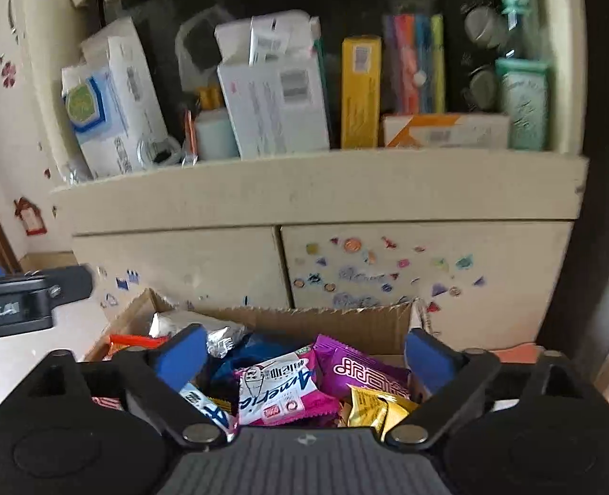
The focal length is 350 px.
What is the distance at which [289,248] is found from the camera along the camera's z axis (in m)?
0.30

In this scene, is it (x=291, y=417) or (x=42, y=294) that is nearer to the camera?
(x=42, y=294)

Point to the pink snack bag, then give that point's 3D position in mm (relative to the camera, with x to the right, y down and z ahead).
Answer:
(276, 392), at (-19, 97, 222)

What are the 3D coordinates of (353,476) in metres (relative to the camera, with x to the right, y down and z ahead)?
(0.008, 0.036, 0.047)

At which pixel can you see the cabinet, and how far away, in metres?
(316, 209), 0.282 metres

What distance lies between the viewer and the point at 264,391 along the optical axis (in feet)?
0.74

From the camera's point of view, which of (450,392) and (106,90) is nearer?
(450,392)

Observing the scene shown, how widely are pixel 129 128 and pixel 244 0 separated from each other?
0.17 meters

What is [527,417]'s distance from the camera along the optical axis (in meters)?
0.05

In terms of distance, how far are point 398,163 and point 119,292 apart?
0.34 m

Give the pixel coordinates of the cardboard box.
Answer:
(316,327)

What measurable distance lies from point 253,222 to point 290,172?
0.183ft

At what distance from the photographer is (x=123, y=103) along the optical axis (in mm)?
281

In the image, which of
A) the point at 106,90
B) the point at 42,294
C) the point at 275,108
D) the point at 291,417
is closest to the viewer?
the point at 42,294

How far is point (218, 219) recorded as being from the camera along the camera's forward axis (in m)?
0.30

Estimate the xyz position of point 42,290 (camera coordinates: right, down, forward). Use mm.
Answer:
(-104, 17, 112)

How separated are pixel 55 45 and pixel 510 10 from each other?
1.522 ft

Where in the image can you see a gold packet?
(375,408)

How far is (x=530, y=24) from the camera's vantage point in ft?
0.69

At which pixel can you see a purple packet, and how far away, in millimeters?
(358, 368), 245 millimeters

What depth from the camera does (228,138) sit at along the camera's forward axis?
0.29 metres

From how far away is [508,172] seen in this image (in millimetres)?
238
